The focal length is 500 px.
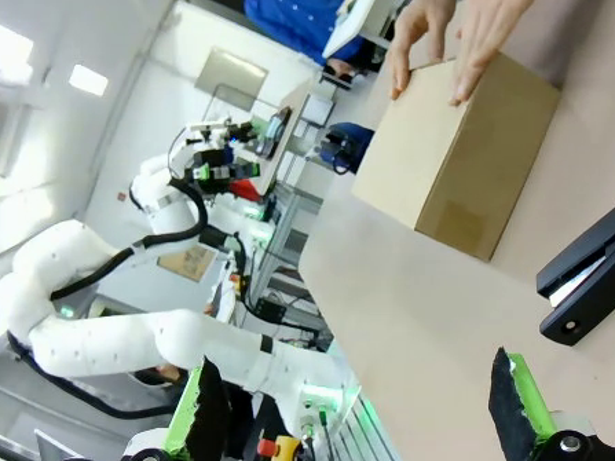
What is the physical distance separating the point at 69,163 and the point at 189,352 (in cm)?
456.1

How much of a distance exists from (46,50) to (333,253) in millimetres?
3111

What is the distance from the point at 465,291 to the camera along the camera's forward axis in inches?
18.62

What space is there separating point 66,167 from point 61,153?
0.366 m

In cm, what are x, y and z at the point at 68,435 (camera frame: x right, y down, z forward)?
(-202.7, 170.3, 362.5)

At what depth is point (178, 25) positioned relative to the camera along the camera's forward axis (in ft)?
19.247

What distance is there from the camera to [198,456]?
116 mm

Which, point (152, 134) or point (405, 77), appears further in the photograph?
point (152, 134)

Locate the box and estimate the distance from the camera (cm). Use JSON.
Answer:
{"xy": [458, 154], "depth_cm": 43.3}

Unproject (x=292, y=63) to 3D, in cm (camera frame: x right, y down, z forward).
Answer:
(-21.5, -213.0, 619.1)

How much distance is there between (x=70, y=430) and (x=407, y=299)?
409.0 cm

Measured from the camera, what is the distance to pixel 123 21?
4406 mm

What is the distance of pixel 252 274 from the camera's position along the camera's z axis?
2454 mm

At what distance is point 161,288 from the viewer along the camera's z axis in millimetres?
6427

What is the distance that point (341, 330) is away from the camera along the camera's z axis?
0.747 metres

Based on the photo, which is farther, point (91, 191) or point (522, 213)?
point (91, 191)

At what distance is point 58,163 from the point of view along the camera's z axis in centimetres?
434.2
